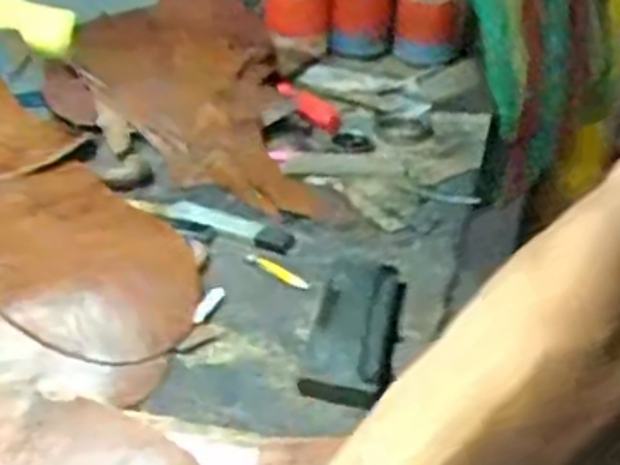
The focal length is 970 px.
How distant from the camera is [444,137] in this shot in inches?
38.20

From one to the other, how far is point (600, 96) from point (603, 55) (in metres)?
0.06

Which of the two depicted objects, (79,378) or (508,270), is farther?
(79,378)

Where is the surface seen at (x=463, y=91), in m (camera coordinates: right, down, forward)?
(0.165, -0.151, 1.056)

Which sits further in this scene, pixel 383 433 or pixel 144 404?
pixel 144 404

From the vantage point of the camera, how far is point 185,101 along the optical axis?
0.95 meters

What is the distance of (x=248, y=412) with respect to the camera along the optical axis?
605 millimetres

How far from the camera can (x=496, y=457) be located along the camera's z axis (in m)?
0.34

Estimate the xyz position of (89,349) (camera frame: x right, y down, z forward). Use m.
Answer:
(-0.147, 0.078, 0.638)

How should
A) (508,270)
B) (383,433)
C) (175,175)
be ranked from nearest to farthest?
(383,433) → (508,270) → (175,175)

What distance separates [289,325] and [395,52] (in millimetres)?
546

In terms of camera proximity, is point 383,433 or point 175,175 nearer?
point 383,433

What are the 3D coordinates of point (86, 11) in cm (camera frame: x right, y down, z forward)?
(-26.8, -26.5, 115.5)

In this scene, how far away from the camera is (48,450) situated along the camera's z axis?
0.53 meters

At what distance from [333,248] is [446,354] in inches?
15.98

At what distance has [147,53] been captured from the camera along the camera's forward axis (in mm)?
1037

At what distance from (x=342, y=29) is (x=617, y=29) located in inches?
13.12

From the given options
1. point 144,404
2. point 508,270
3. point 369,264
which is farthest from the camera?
point 369,264

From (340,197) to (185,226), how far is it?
0.16 meters

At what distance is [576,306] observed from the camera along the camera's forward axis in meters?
0.35

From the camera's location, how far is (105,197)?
0.80m

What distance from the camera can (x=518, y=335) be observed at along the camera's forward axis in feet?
1.17

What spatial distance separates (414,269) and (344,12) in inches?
18.37
